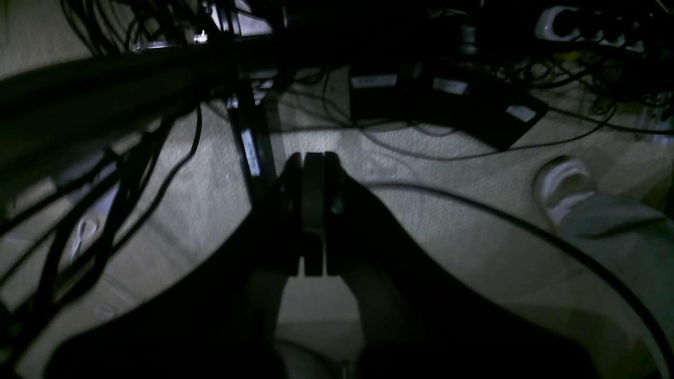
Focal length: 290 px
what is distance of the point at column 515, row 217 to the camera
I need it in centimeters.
70.2 centimeters
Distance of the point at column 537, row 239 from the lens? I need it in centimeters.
73.1 centimeters
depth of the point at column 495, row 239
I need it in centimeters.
73.7 centimeters
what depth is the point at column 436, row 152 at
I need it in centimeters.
63.0 centimeters
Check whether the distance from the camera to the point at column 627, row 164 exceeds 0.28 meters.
yes
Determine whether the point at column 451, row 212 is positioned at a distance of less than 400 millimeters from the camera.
no
